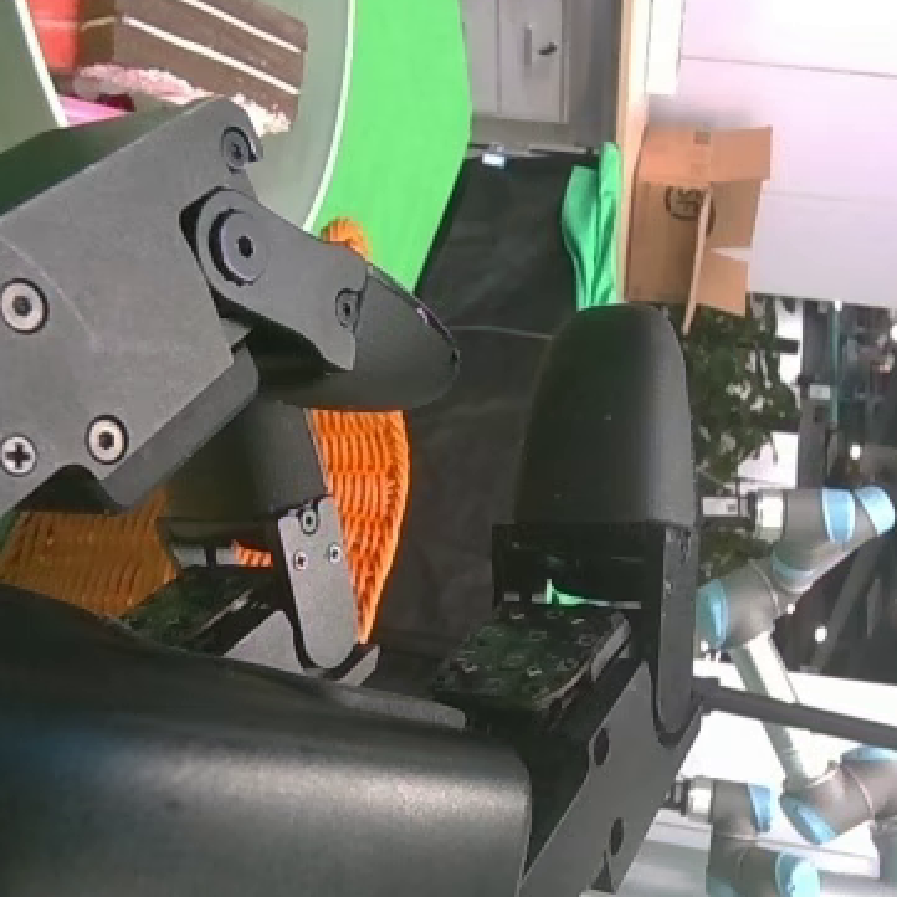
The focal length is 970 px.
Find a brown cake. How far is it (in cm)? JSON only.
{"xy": [175, 36], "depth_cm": 28.7}
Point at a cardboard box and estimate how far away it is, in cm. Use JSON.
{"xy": [699, 177], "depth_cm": 253.1}
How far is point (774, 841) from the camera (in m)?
1.821
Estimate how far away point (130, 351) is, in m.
0.084
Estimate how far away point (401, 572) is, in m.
1.031
